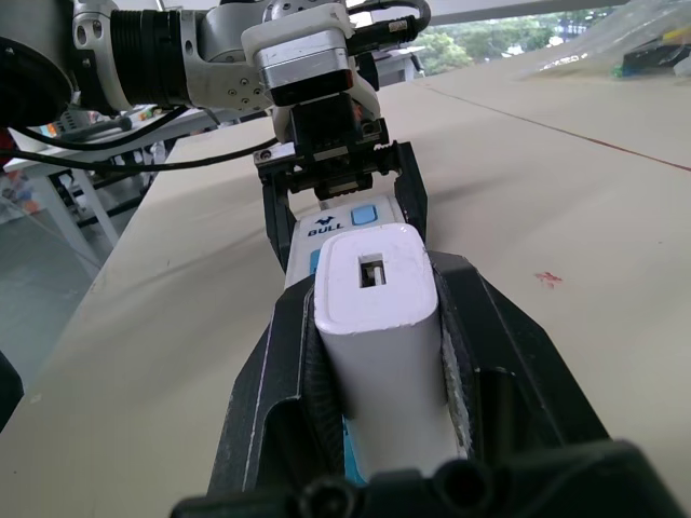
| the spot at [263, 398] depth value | 2.4 inches |
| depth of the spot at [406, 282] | 3.0 inches |
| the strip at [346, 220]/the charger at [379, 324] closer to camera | The charger |
